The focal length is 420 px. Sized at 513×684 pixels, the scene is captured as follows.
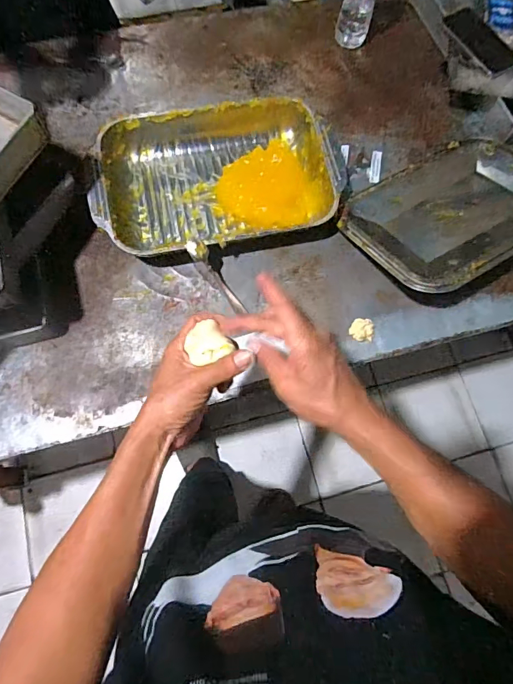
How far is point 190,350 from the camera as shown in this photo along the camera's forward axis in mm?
436

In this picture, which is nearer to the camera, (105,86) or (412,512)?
(412,512)

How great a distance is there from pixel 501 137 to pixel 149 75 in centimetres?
71.6

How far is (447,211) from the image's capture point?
0.770 metres

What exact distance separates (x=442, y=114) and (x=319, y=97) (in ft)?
0.832

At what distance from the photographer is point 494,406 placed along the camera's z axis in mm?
1608

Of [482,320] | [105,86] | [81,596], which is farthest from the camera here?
[105,86]

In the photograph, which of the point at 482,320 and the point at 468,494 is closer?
the point at 468,494

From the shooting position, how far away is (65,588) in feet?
1.147

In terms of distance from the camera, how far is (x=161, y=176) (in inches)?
31.67

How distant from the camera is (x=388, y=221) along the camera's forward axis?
2.486 ft

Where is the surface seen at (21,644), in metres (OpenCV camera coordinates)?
(-0.180, 0.231, 0.323)

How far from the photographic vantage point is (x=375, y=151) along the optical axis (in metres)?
0.826

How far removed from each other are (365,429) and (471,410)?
1.215 m

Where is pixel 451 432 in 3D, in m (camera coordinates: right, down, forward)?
(0.680, 0.317, 1.481)

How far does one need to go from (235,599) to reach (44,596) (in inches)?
6.33

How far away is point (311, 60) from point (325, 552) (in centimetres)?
94.8

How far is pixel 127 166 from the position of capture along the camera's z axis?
2.623 feet

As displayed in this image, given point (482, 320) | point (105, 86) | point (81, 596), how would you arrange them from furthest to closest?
1. point (105, 86)
2. point (482, 320)
3. point (81, 596)

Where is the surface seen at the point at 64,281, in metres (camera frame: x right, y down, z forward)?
(-0.318, -0.100, 0.700)

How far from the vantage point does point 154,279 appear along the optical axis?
74.4 cm

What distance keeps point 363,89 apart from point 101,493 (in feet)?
2.977
